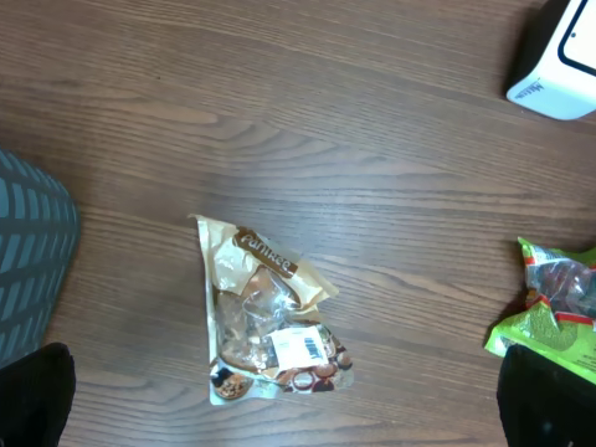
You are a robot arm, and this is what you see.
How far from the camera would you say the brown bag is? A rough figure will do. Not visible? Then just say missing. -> 39 centimetres.
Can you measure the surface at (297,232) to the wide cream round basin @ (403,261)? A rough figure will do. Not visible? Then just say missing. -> missing
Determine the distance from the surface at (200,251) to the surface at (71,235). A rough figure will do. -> 12 centimetres.
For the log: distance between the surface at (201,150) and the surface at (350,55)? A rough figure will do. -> 19 centimetres.
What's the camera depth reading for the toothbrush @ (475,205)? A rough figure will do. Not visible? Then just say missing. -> missing
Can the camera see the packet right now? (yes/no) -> Yes.
